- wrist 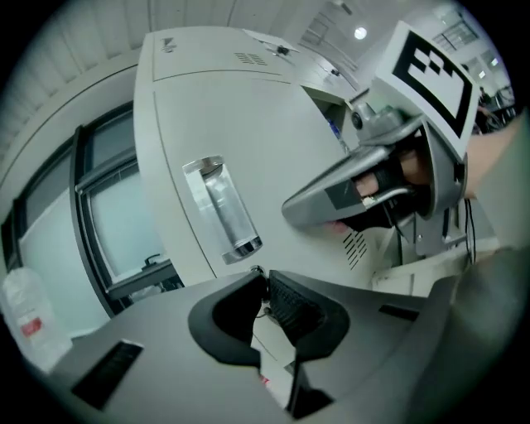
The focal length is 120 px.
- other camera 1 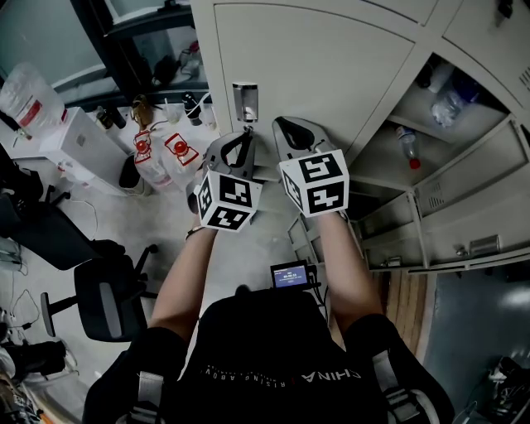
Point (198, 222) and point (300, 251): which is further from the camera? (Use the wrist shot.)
point (300, 251)

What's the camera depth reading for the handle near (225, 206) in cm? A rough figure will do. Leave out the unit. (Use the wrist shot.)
12

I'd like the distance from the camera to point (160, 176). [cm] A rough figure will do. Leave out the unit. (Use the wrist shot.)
10

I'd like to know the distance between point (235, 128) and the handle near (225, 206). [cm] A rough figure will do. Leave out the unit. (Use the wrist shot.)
10

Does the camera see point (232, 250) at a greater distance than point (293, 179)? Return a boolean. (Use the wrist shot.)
False

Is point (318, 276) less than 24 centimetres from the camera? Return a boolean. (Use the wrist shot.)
True

